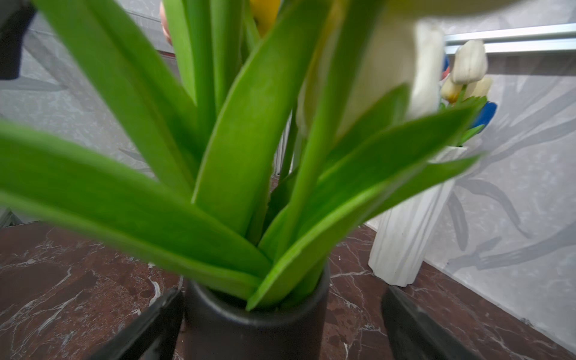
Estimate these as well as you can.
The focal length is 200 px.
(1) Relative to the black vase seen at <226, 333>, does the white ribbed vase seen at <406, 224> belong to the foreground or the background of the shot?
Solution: the background
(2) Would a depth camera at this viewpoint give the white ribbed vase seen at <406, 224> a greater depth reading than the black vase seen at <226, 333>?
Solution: yes
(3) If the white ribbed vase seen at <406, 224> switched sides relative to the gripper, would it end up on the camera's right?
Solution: no
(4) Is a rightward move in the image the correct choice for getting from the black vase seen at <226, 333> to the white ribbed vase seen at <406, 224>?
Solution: yes
